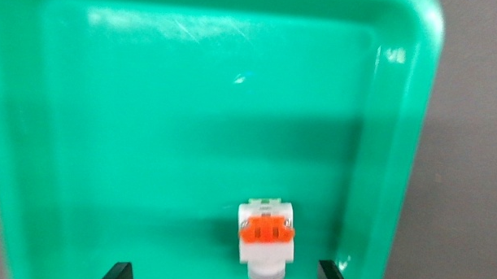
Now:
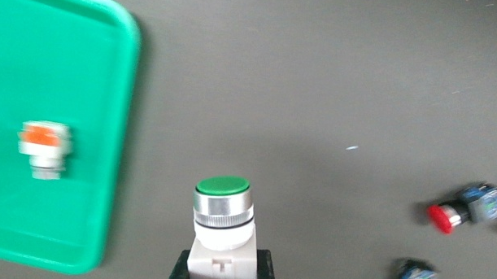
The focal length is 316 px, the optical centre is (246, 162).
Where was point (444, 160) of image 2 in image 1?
out of view
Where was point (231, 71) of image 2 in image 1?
out of view
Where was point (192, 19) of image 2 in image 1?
out of view
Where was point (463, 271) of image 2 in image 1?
out of view
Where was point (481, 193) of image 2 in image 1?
out of view
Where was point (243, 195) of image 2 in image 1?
out of view
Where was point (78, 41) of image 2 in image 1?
[304, 63]
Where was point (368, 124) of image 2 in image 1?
out of view
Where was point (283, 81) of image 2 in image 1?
out of view
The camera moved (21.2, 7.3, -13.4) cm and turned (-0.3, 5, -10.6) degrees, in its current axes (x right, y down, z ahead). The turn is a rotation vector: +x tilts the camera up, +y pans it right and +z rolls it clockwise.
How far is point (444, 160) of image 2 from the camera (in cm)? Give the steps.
Match in image 1: out of view, so can't triangulate
Depth ≈ 38.4 cm
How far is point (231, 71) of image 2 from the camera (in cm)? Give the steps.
Match in image 1: out of view, so can't triangulate
Depth ≈ 35.0 cm
